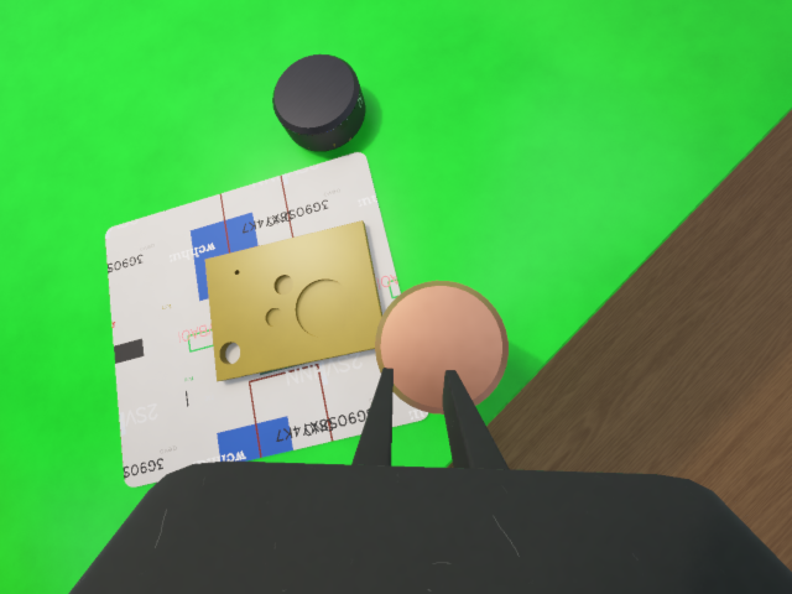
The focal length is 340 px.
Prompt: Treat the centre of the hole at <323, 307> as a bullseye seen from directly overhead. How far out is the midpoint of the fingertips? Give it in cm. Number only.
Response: 11

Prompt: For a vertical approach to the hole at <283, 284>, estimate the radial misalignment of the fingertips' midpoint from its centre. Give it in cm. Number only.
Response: 15

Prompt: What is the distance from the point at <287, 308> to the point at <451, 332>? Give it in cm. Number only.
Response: 18

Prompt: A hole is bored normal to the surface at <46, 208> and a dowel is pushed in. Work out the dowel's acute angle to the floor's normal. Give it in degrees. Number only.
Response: 0

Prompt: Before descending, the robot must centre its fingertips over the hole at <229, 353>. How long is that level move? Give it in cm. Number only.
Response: 18

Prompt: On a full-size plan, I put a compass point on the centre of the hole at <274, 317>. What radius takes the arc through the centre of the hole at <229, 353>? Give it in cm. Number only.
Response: 5

